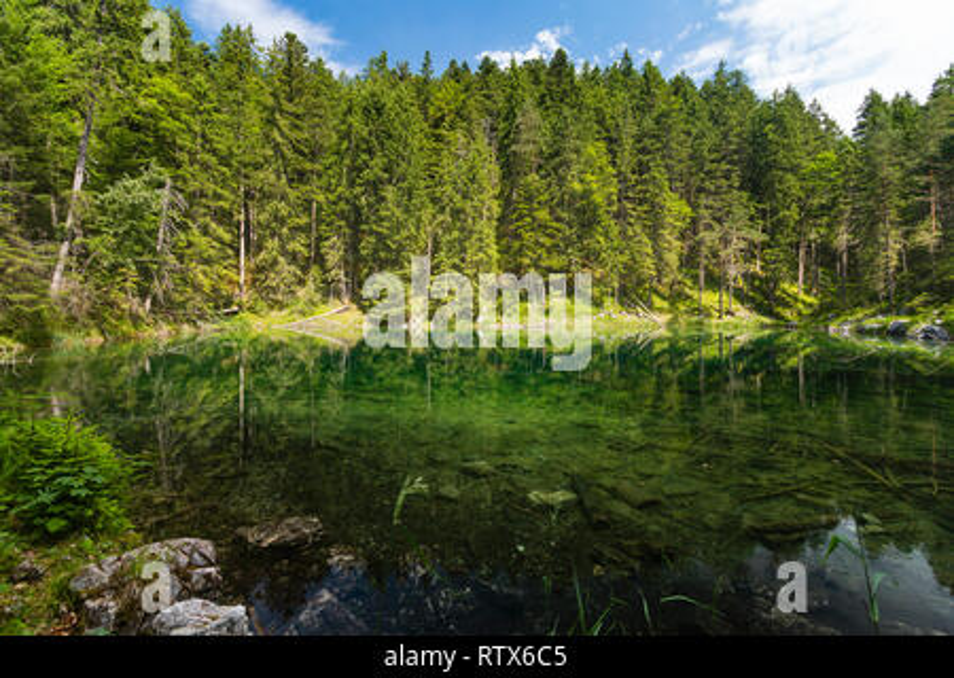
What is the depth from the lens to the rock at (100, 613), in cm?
322.1
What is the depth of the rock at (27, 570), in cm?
353.1
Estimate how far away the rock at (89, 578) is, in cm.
349.6
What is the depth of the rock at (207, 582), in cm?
385.9
